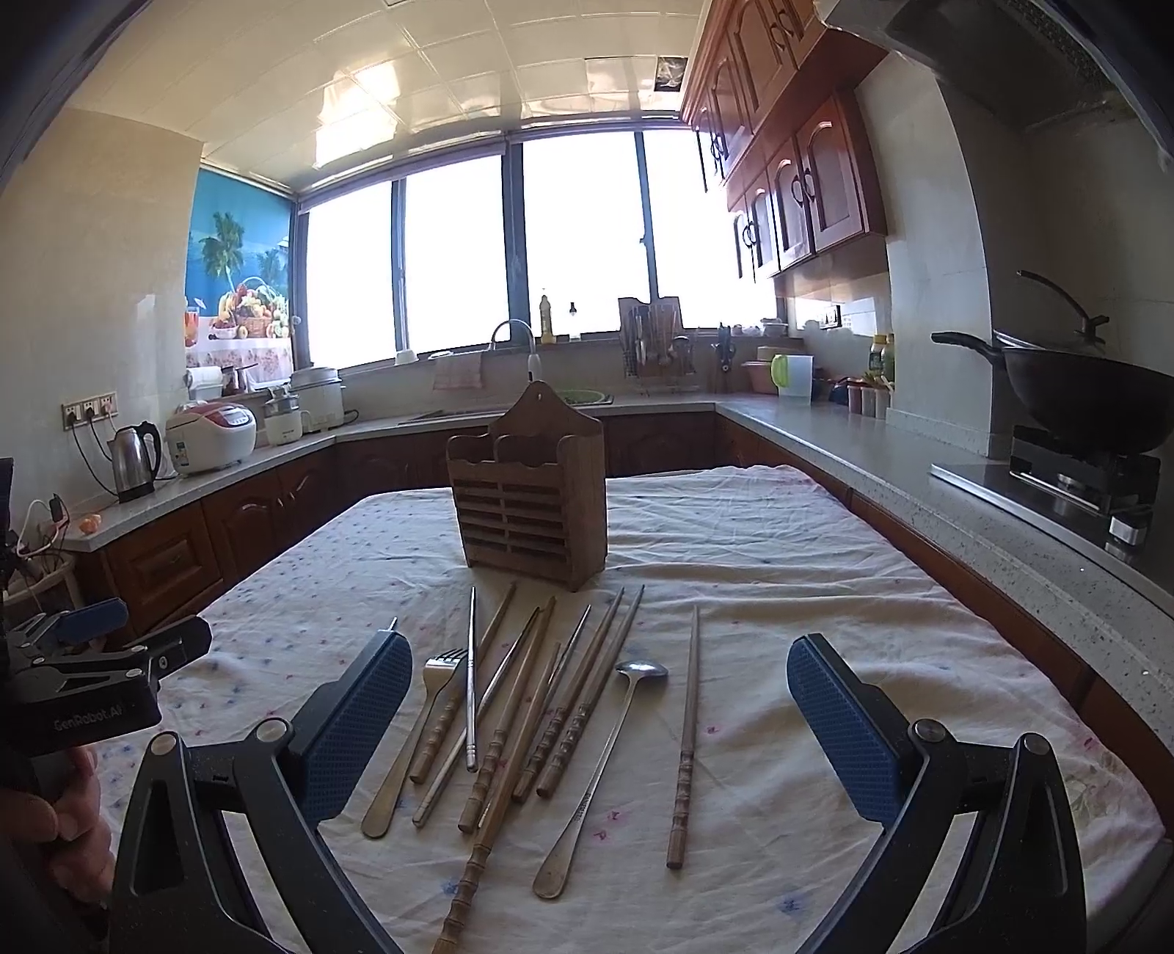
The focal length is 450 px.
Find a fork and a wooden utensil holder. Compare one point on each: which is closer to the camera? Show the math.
Fork: pixel (442, 667), depth ≈ 27.9 cm
Wooden utensil holder: pixel (527, 481), depth ≈ 39.6 cm
Comparison: 27.9 < 39.6
Closer: fork
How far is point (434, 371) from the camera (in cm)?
199.5
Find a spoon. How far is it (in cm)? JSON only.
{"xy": [552, 875], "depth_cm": 14.5}
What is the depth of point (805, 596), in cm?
35.2
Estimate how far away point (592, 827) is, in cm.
17.2
